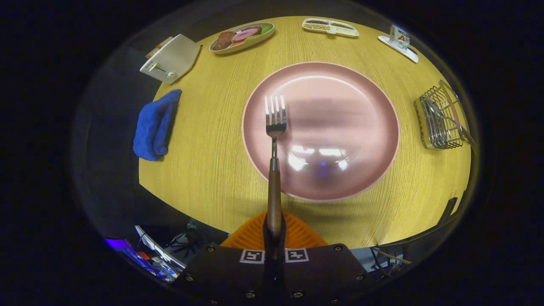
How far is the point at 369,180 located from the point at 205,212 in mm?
257

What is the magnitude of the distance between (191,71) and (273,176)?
1.392ft

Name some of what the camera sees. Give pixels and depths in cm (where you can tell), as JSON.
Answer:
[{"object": "wire cutlery holder", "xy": [442, 119]}, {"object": "saucer", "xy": [406, 53]}, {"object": "orange chair seat", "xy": [250, 236], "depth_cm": 8.8}, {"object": "blue cloth", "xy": [155, 125]}, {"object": "large pink plate", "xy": [340, 106], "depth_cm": 16.2}, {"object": "fork", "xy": [274, 134], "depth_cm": 15.7}]

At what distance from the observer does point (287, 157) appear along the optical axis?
170 millimetres

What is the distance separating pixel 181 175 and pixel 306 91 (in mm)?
285

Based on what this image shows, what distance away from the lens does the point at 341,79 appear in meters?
0.159

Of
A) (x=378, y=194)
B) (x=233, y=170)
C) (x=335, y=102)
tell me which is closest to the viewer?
(x=378, y=194)

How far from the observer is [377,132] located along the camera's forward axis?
0.468ft

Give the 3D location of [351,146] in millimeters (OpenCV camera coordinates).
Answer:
(95, -13, 153)

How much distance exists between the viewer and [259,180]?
0.182 metres

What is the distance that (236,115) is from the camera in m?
0.206

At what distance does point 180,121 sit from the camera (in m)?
0.244

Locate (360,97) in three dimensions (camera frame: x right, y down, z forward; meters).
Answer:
(0.123, -0.097, 0.152)

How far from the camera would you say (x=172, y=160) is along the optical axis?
23.9 centimetres

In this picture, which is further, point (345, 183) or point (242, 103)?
point (242, 103)

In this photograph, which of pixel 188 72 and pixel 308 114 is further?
pixel 188 72

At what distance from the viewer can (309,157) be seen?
0.165m

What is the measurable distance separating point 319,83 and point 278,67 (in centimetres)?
9.0
